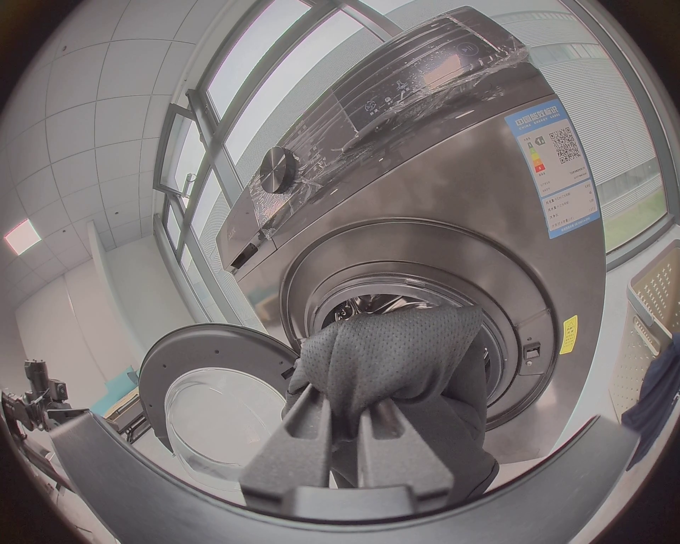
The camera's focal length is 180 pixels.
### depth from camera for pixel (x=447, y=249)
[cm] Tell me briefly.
Maybe 16.4 cm.

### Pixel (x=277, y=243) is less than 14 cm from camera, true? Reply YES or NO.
NO

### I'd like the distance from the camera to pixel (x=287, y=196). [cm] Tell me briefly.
Roughly 21.3 cm from the viewpoint.

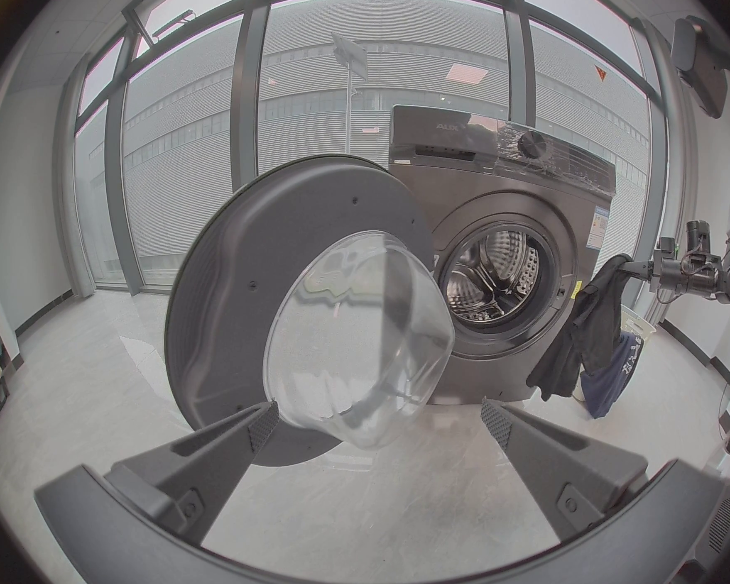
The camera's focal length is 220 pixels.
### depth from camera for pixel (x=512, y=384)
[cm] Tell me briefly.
Maybe 59.4 cm.

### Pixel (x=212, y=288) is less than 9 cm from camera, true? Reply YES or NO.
NO

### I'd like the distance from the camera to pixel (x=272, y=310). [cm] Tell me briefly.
Roughly 17.9 cm from the viewpoint.

